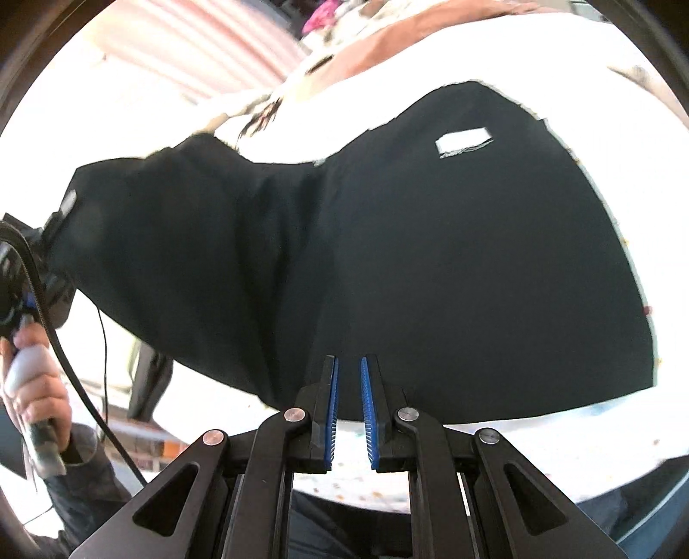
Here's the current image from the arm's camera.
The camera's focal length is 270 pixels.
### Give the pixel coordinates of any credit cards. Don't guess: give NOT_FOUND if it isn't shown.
NOT_FOUND

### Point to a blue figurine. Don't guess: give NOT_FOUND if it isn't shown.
NOT_FOUND

